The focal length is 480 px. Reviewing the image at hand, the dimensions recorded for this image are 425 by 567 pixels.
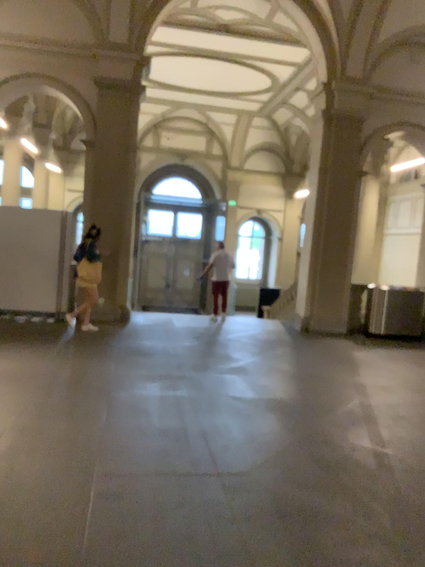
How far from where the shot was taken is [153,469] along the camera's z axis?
3.19 meters

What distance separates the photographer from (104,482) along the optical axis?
2.97 metres

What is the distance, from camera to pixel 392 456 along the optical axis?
371 cm

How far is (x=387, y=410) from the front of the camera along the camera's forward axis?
4805mm

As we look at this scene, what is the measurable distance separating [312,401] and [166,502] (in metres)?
2.45

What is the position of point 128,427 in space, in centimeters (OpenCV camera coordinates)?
(-68, 117, 386)

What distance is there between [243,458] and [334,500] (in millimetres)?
729

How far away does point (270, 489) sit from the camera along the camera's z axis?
3.05 metres

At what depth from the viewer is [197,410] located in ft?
14.4

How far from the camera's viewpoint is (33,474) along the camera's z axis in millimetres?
3012

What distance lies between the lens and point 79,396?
4.45 metres

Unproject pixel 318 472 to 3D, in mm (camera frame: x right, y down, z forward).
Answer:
(738, 1330, 3354)

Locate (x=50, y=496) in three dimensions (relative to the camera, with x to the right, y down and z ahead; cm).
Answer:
(-94, 124, 278)

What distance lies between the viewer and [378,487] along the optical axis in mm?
3205
